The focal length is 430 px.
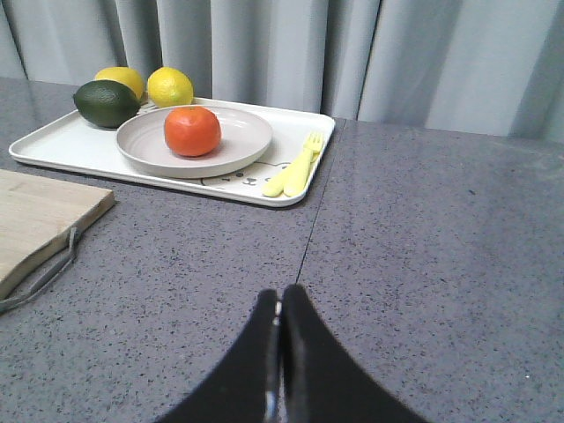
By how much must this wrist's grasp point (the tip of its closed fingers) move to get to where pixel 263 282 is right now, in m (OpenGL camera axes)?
(-0.017, -0.036, -0.249)

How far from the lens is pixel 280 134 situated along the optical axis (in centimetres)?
62.9

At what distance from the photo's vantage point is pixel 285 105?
2.375 feet

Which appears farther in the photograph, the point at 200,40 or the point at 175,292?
the point at 200,40

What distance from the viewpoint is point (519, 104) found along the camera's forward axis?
0.635 meters

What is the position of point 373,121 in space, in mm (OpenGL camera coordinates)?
(151, 129, -698)

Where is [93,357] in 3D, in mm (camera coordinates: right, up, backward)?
(-127, -107, -300)

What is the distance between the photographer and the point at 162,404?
272mm

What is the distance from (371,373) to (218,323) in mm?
114

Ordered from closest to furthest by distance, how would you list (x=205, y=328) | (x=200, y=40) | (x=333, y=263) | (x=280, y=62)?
1. (x=205, y=328)
2. (x=333, y=263)
3. (x=280, y=62)
4. (x=200, y=40)

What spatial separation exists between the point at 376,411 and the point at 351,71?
65.1 cm

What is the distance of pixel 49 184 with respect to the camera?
1.513 feet

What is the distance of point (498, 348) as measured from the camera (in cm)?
31.7

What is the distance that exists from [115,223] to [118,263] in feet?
0.210

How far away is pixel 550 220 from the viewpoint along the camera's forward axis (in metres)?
0.463

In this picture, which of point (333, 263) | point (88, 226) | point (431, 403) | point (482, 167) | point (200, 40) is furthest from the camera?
point (200, 40)

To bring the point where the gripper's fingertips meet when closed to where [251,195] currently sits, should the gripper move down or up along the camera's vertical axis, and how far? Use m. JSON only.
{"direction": "up", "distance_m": 0.039}

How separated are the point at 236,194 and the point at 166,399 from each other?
23.0cm

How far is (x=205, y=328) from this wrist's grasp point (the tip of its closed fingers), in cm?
22.3

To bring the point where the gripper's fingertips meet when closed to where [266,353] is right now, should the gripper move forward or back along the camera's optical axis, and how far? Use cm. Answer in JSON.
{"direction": "back", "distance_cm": 3.5}

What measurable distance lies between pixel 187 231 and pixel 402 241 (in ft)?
0.688

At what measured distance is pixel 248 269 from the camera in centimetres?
37.9

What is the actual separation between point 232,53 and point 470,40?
35.4 centimetres

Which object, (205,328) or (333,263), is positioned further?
(333,263)

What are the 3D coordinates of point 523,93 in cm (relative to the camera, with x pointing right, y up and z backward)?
(35.0, 15.4, -62.6)

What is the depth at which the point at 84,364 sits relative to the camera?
29.5cm

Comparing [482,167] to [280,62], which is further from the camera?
[280,62]
